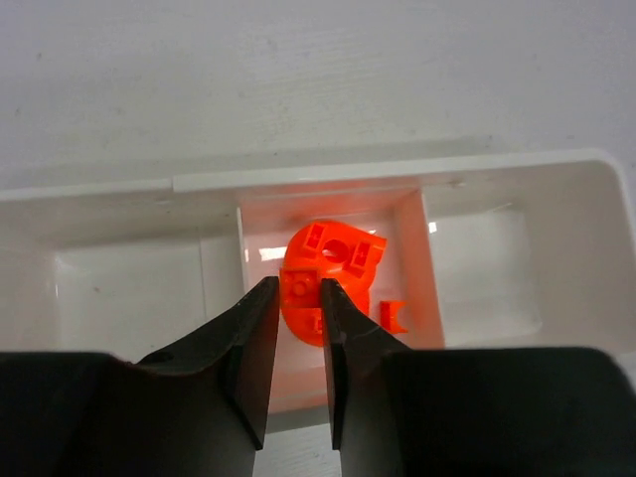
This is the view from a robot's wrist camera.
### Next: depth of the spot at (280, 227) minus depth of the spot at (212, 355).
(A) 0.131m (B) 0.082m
A

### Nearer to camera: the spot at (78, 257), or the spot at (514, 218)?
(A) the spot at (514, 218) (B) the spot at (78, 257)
B

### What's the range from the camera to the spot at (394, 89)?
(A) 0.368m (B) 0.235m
B

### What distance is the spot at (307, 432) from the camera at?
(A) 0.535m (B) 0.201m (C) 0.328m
B

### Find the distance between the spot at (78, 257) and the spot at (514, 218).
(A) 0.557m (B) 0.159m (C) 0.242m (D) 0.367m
C

